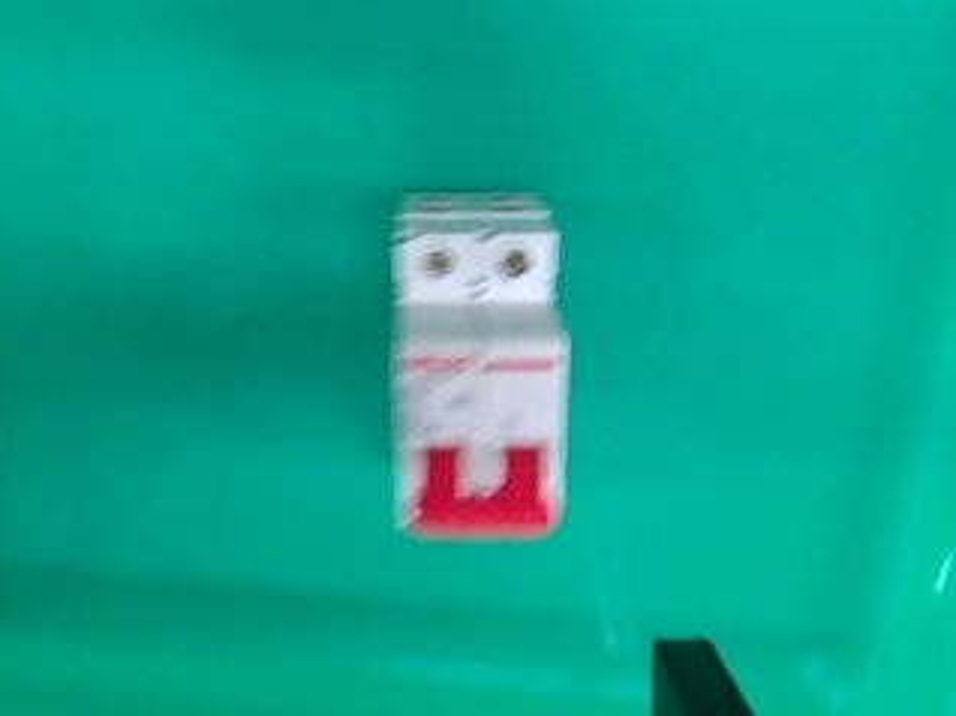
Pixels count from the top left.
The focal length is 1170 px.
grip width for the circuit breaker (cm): 3.7
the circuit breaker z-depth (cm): 26.7
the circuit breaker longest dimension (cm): 8.2
